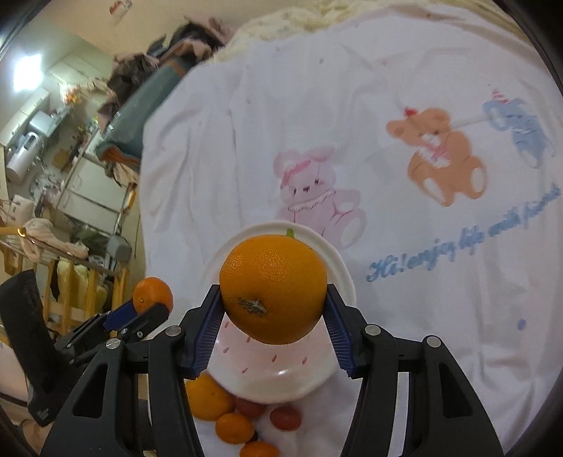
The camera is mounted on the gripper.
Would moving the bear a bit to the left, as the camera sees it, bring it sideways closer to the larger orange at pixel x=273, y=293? yes
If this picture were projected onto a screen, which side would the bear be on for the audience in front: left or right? right
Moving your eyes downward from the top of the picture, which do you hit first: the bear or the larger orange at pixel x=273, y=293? the bear
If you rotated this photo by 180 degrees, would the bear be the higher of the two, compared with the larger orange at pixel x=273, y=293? no
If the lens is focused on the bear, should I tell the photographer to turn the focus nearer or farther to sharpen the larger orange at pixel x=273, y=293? nearer
